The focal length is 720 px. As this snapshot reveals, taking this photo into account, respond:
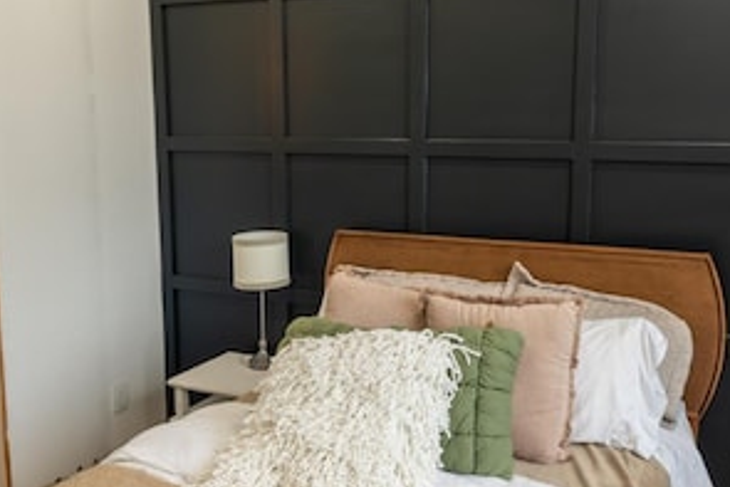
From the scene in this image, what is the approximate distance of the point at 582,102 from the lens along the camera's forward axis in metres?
2.53

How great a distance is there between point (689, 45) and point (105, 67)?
2.38m

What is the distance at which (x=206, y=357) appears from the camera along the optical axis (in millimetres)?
3549

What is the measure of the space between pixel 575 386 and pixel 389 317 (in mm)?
579

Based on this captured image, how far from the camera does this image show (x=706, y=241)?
2.41m

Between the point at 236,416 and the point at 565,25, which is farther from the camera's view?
the point at 565,25

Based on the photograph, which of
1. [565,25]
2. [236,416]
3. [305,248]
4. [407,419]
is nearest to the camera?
[407,419]

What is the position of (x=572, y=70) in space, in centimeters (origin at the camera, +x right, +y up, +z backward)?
(76, 63, -254)

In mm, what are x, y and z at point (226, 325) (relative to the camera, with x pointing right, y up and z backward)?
(-629, -377, -3466)

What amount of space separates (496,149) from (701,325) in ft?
3.15

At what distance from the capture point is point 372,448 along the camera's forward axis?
1.68m

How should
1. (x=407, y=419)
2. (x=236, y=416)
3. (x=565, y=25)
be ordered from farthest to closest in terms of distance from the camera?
(x=565, y=25), (x=236, y=416), (x=407, y=419)

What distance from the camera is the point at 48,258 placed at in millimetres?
3077

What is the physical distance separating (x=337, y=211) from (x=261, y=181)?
0.41m

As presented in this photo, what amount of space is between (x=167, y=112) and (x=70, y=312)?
0.99m

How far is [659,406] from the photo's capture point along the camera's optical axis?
2068mm

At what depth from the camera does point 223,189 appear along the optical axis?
3362 millimetres

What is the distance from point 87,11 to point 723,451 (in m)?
3.04

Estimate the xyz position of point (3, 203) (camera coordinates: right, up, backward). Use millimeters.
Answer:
(-1352, 154, -2883)

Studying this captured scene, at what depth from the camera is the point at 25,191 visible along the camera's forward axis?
2.97 meters

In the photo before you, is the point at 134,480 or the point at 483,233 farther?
the point at 483,233

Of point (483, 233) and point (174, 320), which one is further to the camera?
point (174, 320)

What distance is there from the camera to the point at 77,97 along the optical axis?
3122 mm
